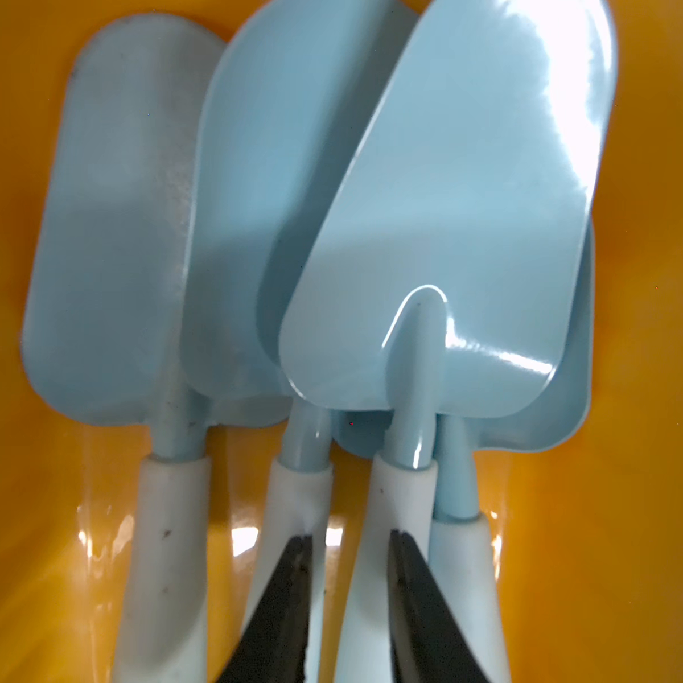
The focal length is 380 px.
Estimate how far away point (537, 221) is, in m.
0.08
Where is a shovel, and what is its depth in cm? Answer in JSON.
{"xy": [105, 295], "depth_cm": 9.5}
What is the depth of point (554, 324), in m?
0.09
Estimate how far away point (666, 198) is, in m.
0.08
